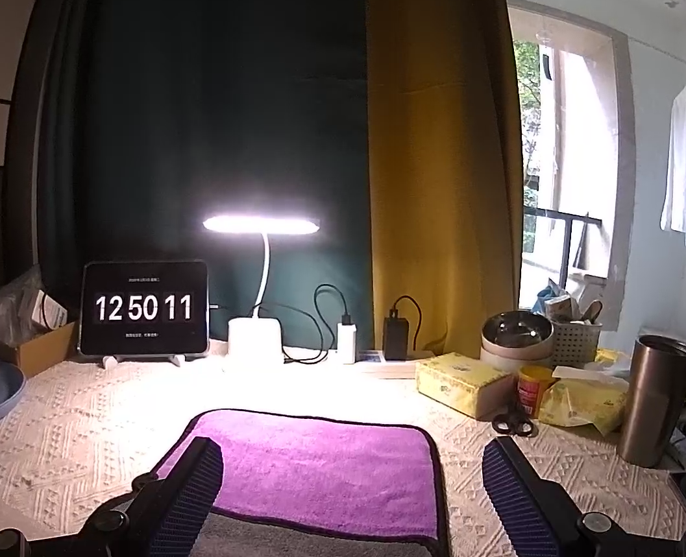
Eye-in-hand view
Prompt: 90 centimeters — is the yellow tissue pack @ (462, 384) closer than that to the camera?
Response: Yep

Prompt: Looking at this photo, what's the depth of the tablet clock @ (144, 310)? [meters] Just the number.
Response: 0.664

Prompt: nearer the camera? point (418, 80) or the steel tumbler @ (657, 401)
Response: steel tumbler @ (657, 401)

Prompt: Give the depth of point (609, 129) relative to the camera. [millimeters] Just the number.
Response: 1911

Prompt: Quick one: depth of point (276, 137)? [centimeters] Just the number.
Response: 65.8

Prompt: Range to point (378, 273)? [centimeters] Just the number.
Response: 71.5

